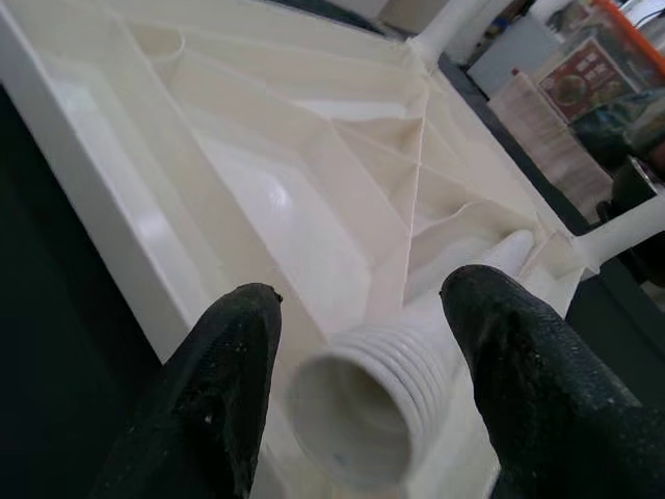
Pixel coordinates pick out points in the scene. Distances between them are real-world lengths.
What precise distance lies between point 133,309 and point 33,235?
49 mm

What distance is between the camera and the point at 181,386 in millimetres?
63

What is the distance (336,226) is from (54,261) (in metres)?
0.129

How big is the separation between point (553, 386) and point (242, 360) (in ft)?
0.160

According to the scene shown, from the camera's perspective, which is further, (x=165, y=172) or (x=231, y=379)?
(x=165, y=172)

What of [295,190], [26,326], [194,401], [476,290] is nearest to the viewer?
[194,401]

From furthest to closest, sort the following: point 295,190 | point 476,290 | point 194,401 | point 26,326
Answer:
1. point 295,190
2. point 26,326
3. point 476,290
4. point 194,401

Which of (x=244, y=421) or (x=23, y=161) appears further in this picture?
(x=23, y=161)

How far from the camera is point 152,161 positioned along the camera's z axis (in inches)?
6.94

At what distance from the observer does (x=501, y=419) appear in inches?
2.89

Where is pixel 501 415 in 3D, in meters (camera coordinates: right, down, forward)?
(0.029, 0.029, 0.073)

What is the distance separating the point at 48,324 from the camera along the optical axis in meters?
0.142

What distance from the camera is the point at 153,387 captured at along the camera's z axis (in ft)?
0.213

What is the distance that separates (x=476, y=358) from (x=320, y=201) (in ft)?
0.525

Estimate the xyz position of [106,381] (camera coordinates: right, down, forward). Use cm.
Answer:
(-7.7, 4.5, 14.3)

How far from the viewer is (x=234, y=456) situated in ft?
0.221

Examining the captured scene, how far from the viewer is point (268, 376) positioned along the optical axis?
0.291ft

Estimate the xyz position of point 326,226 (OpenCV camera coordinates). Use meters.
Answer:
(-0.003, -0.011, 0.224)

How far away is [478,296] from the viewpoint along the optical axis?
85 millimetres

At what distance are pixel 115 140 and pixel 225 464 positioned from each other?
0.497ft

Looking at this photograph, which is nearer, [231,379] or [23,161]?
[231,379]

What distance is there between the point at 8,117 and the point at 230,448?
0.182 metres

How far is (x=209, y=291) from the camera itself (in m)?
0.154
